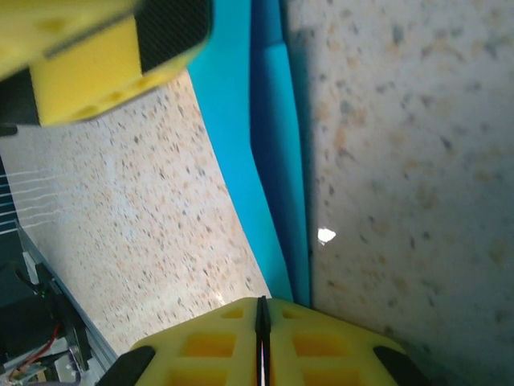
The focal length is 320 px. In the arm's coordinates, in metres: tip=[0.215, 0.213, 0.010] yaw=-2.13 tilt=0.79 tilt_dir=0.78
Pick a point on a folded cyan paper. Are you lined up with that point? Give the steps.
Folded cyan paper: at (277, 161)
Going straight down, the gripper lands at: (277, 303)
Offset right in the picture ~ 0.005 m
Offset up in the picture ~ 0.045 m
Picture right, in the arm's axes = (cos(yaw), sin(yaw)) = (cos(-2.13), sin(-2.13)) = (-0.531, -0.848)
Picture up, in the arm's axes = (-sin(yaw), cos(yaw)) = (0.848, -0.531)
Move = offset right * picture right + offset up * picture up = 0.005 * (-0.531, -0.848) + 0.045 * (0.848, -0.531) = (0.036, -0.028) m
New position = tip + move = (0.215, 0.213) + (0.036, -0.028) = (0.251, 0.185) m
Distance to move = sqrt(0.036**2 + (-0.028)**2) = 0.046 m
Lined up (within 0.02 m)? 0.046 >= 0.02, so no
